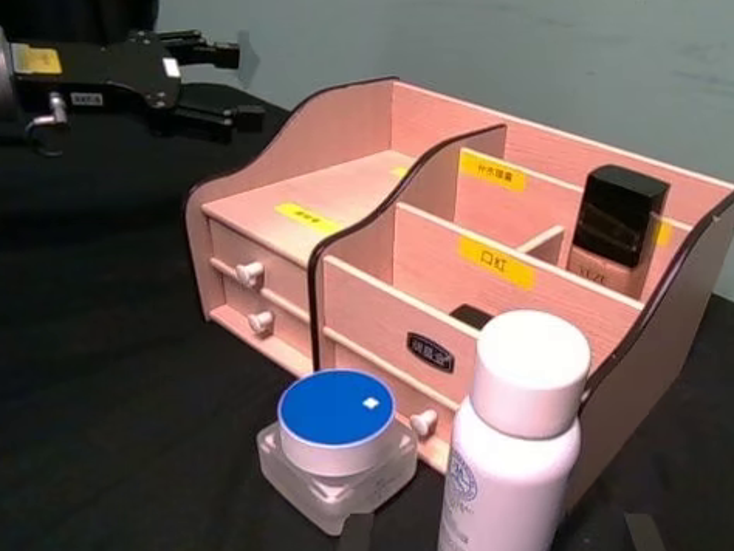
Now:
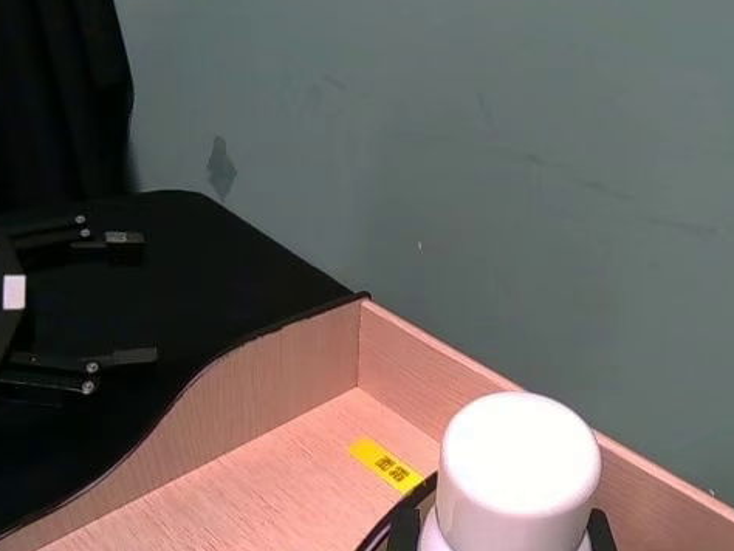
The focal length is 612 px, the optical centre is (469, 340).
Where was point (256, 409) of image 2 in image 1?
[332, 144]
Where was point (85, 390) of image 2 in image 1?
[226, 123]
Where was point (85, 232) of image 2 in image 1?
[201, 40]
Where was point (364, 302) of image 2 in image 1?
[394, 82]
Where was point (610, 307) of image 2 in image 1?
[561, 111]
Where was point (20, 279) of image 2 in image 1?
[173, 61]
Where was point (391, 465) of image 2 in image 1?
hidden
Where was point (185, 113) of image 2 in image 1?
[210, 14]
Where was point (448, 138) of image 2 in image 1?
[439, 0]
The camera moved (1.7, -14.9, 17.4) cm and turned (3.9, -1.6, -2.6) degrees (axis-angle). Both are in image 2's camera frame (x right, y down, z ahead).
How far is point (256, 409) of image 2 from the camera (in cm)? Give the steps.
In image 1: (332, 144)
Lens distortion: small
Without the rotation = (332, 144) rotated by (-3.9, 1.6, 2.6) degrees = (360, 185)
Parallax in y = 185 - 409 = -224 px
Pixels from centre = 185 - 340 = -155 px
Depth = (focal length * move down - pixels from centre * move ahead) / parallax = (612 * (-14.9) - (-155) * 17.4) / (-224) = (-9118.8 - (-2697)) / (-224) = -6421.8 / (-224) = 28.7 cm
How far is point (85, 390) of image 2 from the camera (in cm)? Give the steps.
In image 1: (226, 123)
Lens distortion: small
Without the rotation = (226, 123) rotated by (-3.9, 1.6, 2.6) degrees = (259, 161)
Parallax in y = 161 - 390 = -229 px
Pixels from centre = 161 - 340 = -179 px
Depth = (focal length * move down - pixels from centre * move ahead) / parallax = (612 * (-14.9) - (-179) * 17.4) / (-229) = (-9118.8 - (-3114.6)) / (-229) = -6004.2 / (-229) = 26.2 cm
